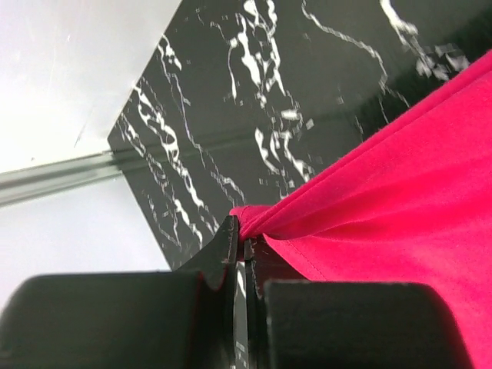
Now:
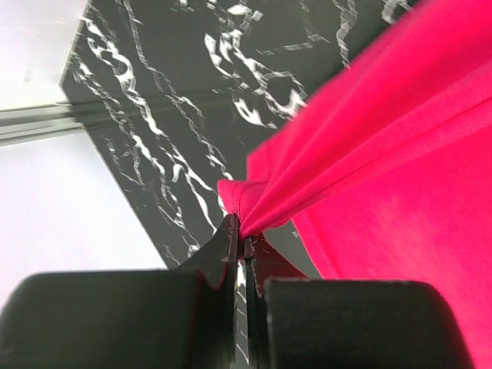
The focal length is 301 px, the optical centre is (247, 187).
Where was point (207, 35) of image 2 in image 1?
[257, 130]
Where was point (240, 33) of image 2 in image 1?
[289, 136]
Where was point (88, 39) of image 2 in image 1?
[139, 107]
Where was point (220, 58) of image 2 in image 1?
[267, 153]
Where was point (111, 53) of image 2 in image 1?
[159, 124]
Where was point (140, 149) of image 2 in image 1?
[180, 214]
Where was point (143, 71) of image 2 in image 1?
[188, 145]
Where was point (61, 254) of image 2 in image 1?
hidden
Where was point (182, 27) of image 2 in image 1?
[232, 117]
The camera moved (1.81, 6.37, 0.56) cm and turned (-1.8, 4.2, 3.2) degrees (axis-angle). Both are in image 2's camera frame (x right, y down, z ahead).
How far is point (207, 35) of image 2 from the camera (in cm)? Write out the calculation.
Same point in image 1: (257, 130)
Lens distortion: small
Corrected for the turn = (257, 130) rotated by (1.8, -4.2, -3.2) degrees = (231, 120)
Disparity in y = 120 − 35 = 85 px
Pixels from centre = 120 − 187 = -67 px
Depth = (focal length × move down − pixels from centre × move ahead) ÷ disparity = (301 × 6.37 − (-67) × 0.56) ÷ 85 = (1917.37 − (-37.52)) ÷ 85 = 1954.89 ÷ 85 = 23.0 cm
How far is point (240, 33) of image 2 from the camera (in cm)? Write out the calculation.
Same point in image 1: (289, 136)
Lens distortion: small
Corrected for the turn = (289, 136) rotated by (1.8, -4.2, -3.2) degrees = (264, 125)
Disparity in y = 125 − 33 = 92 px
Pixels from centre = 125 − 187 = -62 px
Depth = (focal length × move down − pixels from centre × move ahead) ÷ disparity = (301 × 6.37 − (-62) × 0.56) ÷ 92 = (1917.37 − (-34.72)) ÷ 92 = 1952.09 ÷ 92 = 21.2 cm
